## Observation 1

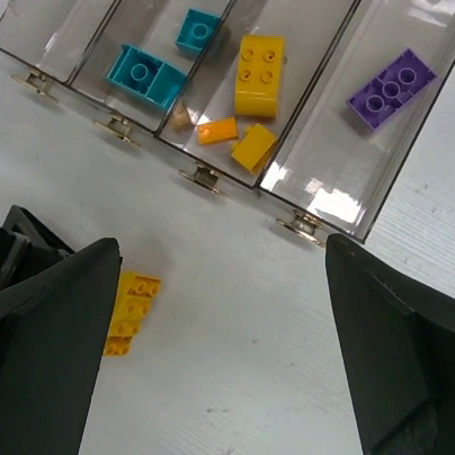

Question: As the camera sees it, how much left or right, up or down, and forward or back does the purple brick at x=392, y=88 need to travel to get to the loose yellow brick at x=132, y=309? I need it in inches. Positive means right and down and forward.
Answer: -7.6, 6.4, -0.8

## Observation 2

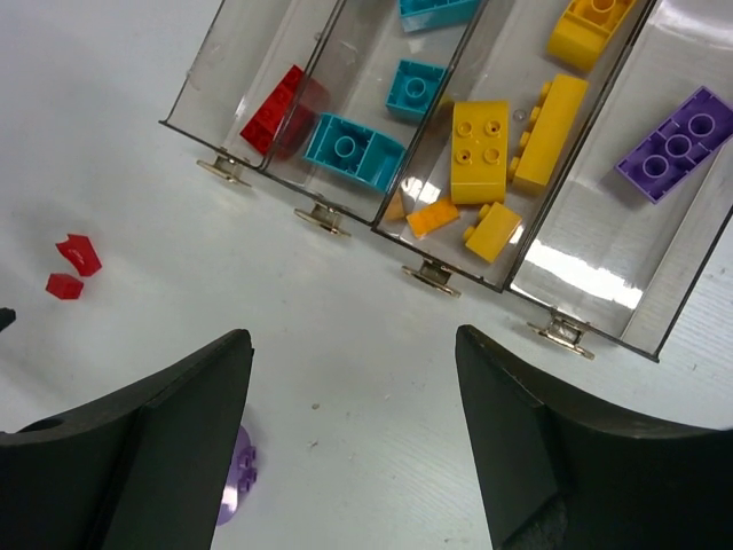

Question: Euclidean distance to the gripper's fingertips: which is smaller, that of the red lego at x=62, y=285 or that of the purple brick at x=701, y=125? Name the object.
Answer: purple brick

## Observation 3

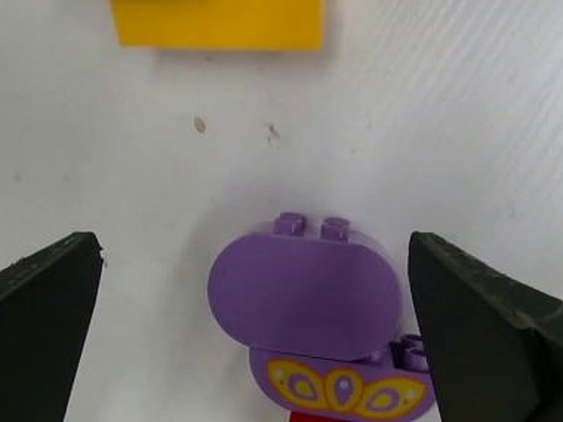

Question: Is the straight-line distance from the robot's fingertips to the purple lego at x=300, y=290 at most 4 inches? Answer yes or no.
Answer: Yes.

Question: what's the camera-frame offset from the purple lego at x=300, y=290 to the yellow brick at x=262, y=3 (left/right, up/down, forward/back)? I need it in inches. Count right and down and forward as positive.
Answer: -0.5, -3.5, -0.6

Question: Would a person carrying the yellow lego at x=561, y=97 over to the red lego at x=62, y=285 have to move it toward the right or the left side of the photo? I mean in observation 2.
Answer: left

